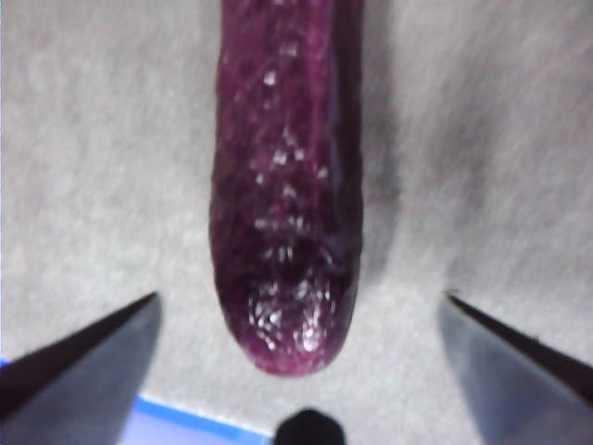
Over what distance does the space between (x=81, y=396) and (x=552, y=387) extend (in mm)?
97

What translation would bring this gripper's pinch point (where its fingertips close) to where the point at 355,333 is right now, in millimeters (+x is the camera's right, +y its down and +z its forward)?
(19, 16, 21)

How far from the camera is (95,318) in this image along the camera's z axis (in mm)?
177

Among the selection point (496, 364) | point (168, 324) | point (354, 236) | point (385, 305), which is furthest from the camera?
point (168, 324)

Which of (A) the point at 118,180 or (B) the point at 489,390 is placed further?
(A) the point at 118,180

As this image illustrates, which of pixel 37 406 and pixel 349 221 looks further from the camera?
pixel 349 221

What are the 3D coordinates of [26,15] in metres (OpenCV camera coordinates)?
(-0.097, -0.072, 0.145)

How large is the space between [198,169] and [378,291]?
7.7 cm

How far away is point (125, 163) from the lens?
0.15 meters

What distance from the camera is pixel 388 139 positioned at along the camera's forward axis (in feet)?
0.44

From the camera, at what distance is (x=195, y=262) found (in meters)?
0.16

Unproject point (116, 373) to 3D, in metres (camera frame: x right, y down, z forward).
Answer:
(-0.046, 0.037, 0.102)

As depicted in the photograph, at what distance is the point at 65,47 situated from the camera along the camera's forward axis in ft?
0.48

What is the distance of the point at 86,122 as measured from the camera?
0.15m

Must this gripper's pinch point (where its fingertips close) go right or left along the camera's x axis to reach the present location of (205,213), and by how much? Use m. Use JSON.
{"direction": "left", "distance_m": 0.036}

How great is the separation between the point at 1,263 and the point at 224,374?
0.350ft

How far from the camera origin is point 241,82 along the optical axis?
109mm

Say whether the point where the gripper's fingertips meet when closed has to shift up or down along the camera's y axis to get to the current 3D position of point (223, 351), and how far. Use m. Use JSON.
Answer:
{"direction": "down", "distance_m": 0.027}

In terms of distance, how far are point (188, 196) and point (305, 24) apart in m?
0.08

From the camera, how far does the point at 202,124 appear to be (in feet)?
0.47

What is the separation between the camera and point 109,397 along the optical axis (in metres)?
0.10

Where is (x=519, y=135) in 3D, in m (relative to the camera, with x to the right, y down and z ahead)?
(0.064, -0.025, 0.125)

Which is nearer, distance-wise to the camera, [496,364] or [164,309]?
[496,364]

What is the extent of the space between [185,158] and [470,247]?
10.2 cm

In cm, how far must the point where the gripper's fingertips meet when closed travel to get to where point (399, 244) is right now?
3.8

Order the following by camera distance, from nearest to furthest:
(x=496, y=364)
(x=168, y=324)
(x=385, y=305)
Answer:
(x=496, y=364) → (x=385, y=305) → (x=168, y=324)
